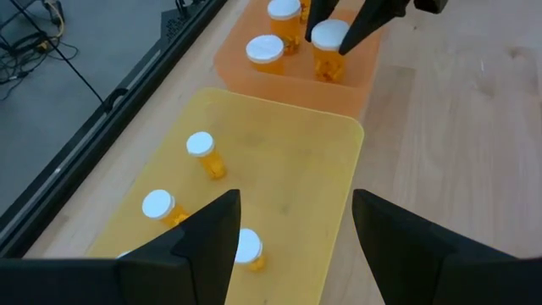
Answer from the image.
<question>Judge whether the spot at pixel x=196, y=224 lies more than 10 cm away from the camera.</question>
<answer>no</answer>
<question>Depth to the spot at pixel x=396, y=103, please. Answer in cm. Digits only.</question>
<answer>34.4</answer>
<question>Depth reading at the spot at pixel x=190, y=94 (cm)? Digits only.</question>
<answer>39.3</answer>
<question>60 cm: is the spot at pixel x=25, y=213 farther than that from the camera?</question>
<answer>no</answer>
<question>Work out how far the spot at pixel x=131, y=14 is from the camera's viewpoint. Answer in cm. Digits only.</question>
<answer>210.0</answer>
<question>What's the camera depth reading for the spot at pixel x=434, y=193 (cm)? Digits only.</question>
<answer>27.9</answer>
<question>Please report the distance between the lens and the spot at pixel x=47, y=94. Answer in cm. Digits only.</question>
<answer>173.9</answer>
<question>Give me the direct distance from the spot at pixel x=47, y=94 to the spot at pixel x=25, y=213. Answer in cm. Digits only.</question>
<answer>191.5</answer>
